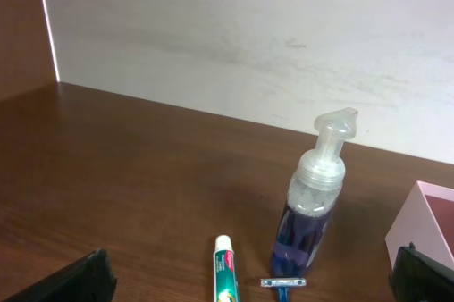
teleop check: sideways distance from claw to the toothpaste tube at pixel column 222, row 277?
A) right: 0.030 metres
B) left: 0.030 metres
B) left: 0.030 metres
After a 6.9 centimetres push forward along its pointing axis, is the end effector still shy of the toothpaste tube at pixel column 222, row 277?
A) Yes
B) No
A) Yes
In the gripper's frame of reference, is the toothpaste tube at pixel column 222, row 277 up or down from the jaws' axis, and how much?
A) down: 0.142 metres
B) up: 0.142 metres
A) down: 0.142 metres
